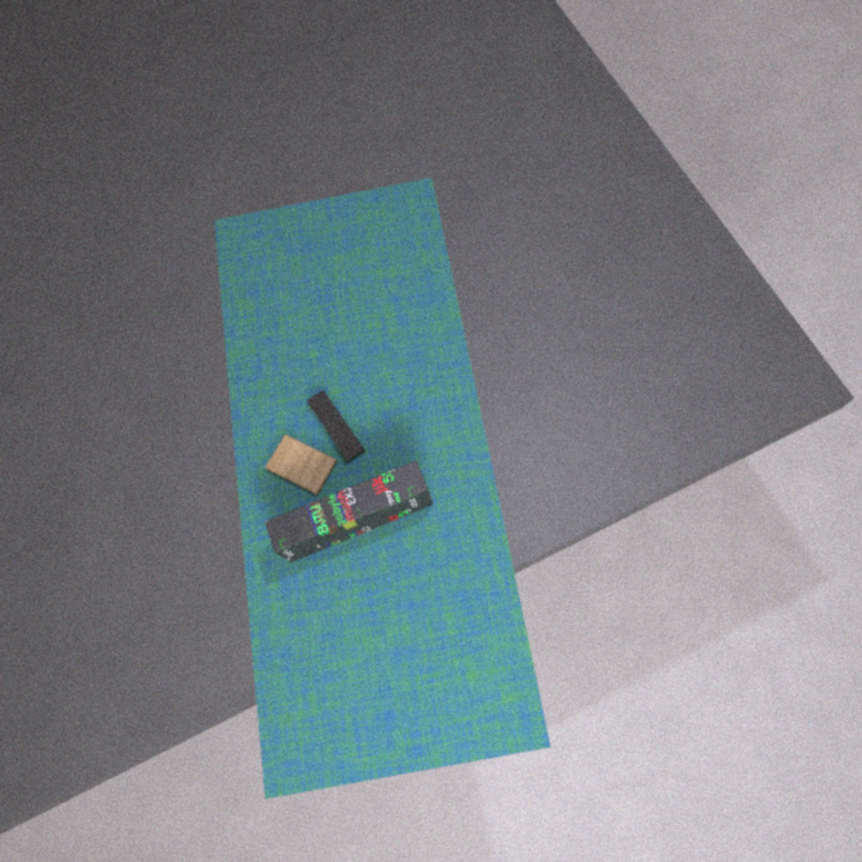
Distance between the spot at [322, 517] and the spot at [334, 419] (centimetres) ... 12
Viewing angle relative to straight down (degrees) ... 20
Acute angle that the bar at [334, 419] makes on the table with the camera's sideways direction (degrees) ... 55
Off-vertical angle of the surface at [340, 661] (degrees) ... 90
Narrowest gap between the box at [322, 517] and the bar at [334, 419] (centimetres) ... 4
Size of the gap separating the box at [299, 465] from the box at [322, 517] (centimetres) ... 2
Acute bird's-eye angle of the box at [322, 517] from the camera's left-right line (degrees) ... 22
